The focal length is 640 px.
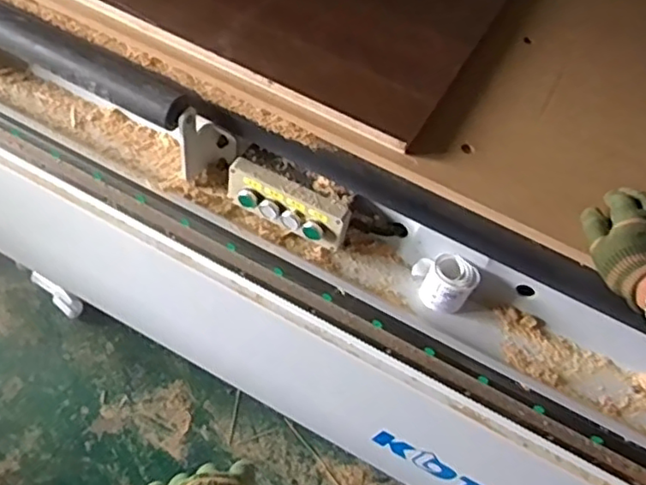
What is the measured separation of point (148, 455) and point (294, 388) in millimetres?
426

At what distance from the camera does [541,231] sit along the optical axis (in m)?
0.77

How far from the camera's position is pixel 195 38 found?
880 millimetres

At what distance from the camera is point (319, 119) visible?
2.742ft

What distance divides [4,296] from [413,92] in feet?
4.30

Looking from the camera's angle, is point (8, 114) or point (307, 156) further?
point (8, 114)

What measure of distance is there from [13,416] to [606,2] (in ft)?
4.97

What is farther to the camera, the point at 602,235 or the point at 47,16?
the point at 47,16

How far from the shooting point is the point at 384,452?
125.4cm

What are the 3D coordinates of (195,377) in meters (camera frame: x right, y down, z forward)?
(-0.317, 0.337, 1.601)

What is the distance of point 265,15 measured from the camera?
36.53 inches

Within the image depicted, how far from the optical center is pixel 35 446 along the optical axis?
146.1 cm

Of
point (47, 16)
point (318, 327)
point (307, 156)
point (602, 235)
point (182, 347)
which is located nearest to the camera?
point (602, 235)

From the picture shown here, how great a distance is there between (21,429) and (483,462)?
1.03 m

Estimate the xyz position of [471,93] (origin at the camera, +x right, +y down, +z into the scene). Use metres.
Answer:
(0.202, -0.202, 0.872)

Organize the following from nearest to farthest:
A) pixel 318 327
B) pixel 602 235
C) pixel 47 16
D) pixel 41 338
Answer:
1. pixel 602 235
2. pixel 47 16
3. pixel 318 327
4. pixel 41 338

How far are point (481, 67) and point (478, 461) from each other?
0.70 metres

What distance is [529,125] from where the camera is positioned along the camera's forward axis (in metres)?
0.88

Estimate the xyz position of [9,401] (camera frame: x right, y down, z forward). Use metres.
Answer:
(-0.735, 0.373, 1.506)

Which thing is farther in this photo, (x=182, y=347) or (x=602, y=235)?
(x=182, y=347)

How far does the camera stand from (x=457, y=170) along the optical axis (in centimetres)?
80.8

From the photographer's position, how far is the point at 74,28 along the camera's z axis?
0.91 m

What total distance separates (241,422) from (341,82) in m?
0.95
